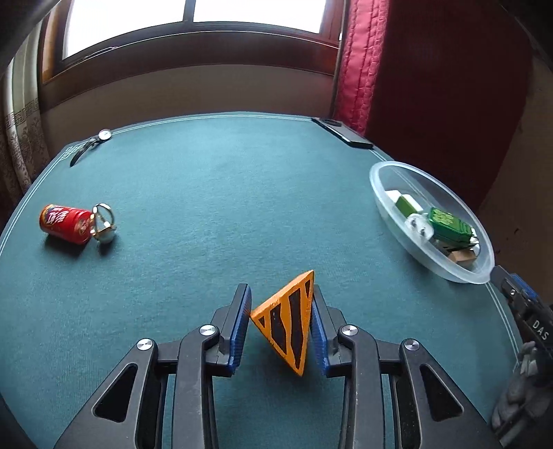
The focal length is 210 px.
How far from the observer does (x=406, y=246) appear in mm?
192

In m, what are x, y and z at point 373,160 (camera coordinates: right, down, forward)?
(0.184, -0.140, 0.361)

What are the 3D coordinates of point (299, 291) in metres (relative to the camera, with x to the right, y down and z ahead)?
(0.012, 0.030, 0.109)

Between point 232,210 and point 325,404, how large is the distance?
18.1cm

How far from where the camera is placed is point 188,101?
1.641 ft

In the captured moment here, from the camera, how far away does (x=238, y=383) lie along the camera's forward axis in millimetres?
103

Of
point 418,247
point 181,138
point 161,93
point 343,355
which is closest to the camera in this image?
point 343,355

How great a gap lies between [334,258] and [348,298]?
3.9cm

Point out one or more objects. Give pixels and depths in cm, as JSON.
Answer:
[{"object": "green table", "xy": [207, 207], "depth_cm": 20.0}, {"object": "orange triangular block", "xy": [288, 321], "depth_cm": 10.1}]

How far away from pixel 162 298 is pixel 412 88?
26.27 inches

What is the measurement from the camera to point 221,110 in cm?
55.3

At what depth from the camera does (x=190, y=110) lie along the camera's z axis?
52.0 cm

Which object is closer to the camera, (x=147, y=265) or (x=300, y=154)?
(x=147, y=265)

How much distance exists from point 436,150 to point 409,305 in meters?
0.71

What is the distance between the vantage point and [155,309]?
4.92 inches

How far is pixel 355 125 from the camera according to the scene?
494 mm

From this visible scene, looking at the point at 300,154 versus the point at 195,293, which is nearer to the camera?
the point at 195,293

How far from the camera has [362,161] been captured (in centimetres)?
34.4
